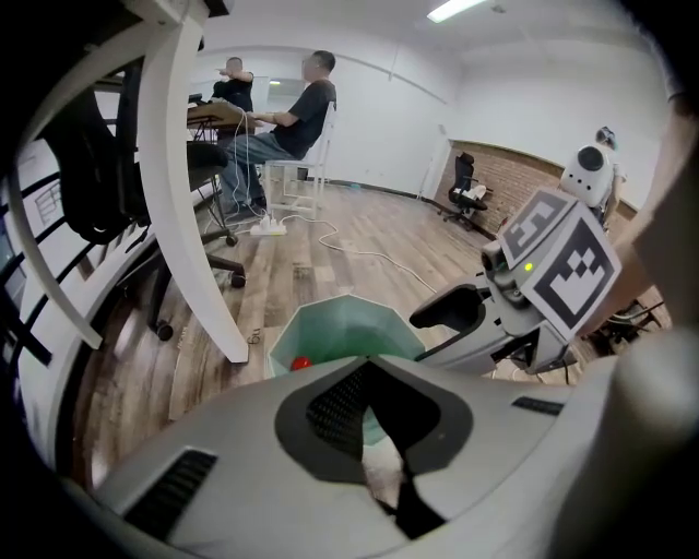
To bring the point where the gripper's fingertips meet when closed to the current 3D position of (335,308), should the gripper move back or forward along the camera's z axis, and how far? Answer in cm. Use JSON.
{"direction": "forward", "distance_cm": 18.6}

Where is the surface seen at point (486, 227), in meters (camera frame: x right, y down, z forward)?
(1.942, -0.754, 2.175)

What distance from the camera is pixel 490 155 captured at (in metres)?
1.842

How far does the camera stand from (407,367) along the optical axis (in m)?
0.087

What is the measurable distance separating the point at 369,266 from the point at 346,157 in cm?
234.8

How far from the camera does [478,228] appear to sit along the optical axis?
2301 millimetres

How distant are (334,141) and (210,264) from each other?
257.4 centimetres

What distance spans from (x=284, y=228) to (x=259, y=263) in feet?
1.129

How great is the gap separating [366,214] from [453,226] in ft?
4.495

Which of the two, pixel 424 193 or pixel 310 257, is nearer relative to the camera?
pixel 310 257

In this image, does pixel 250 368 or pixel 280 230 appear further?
pixel 280 230

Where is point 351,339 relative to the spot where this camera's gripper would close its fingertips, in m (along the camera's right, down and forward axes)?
(-0.034, 0.090, 0.248)

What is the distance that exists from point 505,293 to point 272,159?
4.262ft

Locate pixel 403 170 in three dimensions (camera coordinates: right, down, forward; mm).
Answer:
(751, -1928, 2683)

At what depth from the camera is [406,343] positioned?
26.7 centimetres

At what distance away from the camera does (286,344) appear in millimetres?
224

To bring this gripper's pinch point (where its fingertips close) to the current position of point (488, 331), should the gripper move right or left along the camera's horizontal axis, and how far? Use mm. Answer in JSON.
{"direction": "right", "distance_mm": 83}

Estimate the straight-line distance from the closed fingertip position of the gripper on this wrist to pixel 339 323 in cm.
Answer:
22.5

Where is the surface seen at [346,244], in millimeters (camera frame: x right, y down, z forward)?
(-98, -198, 1010)

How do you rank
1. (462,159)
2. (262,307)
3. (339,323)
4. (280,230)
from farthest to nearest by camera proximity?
(462,159) > (280,230) > (262,307) > (339,323)

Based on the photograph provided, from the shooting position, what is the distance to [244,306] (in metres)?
0.517

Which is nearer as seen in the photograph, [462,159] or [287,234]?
[287,234]

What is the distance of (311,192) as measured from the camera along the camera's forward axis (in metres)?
1.845

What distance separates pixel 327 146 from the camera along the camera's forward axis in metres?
1.100

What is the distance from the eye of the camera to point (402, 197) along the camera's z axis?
9.534 feet

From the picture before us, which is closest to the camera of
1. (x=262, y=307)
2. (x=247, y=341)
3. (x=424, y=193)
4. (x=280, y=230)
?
(x=247, y=341)

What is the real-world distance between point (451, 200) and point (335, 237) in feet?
6.981
